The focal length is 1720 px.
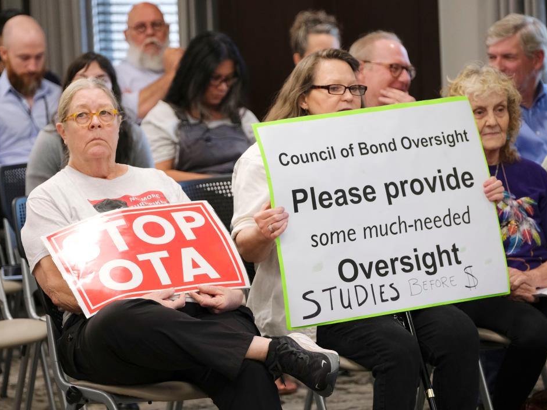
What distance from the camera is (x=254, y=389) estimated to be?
15.7 feet

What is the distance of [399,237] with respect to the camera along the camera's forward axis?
534 cm

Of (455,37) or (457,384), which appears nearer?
(457,384)

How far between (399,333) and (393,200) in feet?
1.42

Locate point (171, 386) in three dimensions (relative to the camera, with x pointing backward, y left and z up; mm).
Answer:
(-4902, 290, -516)

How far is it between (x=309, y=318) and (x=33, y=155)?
120 inches

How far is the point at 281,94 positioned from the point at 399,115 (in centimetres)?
69

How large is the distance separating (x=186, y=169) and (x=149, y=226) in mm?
3642

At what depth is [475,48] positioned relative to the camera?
1242cm

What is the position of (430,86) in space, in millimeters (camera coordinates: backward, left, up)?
(-13273, -1212, 913)

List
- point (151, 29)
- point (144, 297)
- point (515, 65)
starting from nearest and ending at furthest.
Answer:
point (144, 297) < point (515, 65) < point (151, 29)

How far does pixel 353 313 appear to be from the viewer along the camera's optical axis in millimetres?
5187

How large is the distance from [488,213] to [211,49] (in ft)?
12.8

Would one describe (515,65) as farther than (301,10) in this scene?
No

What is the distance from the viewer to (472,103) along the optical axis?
6609 millimetres

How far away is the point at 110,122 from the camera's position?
19.2 feet

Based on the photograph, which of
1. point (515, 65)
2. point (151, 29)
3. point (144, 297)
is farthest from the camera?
point (151, 29)

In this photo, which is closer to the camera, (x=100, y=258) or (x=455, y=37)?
(x=100, y=258)

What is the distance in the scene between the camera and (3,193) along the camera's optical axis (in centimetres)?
827

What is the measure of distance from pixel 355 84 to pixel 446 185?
62 centimetres

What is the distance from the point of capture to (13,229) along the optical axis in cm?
848

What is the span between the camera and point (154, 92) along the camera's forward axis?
11.8 m

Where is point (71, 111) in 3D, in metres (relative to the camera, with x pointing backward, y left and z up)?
(-5.79, 0.68, 0.31)
